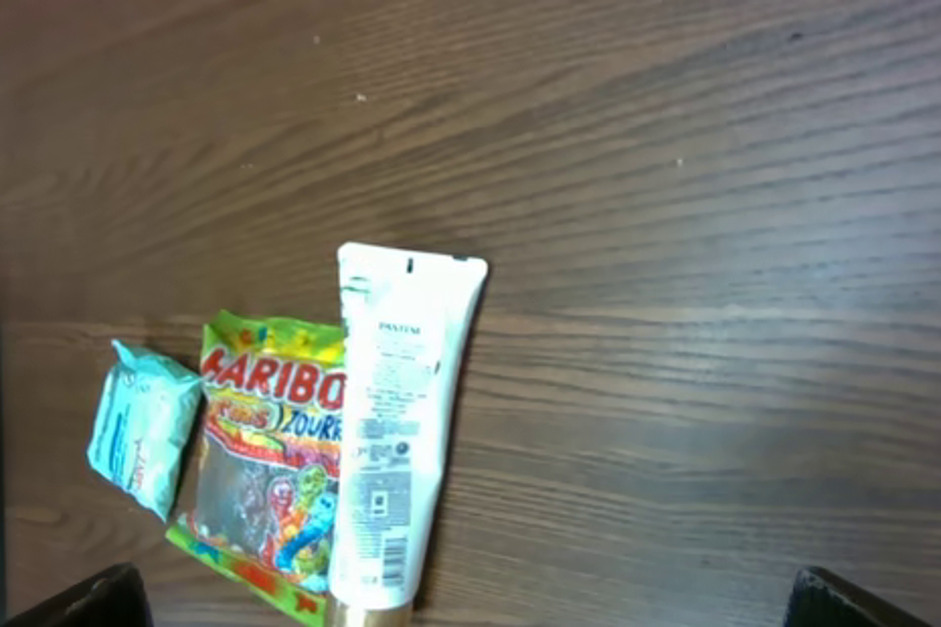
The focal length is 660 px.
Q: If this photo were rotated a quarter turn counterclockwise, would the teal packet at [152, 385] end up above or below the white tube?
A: Below
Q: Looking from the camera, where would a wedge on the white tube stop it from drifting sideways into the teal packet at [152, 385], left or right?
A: Left
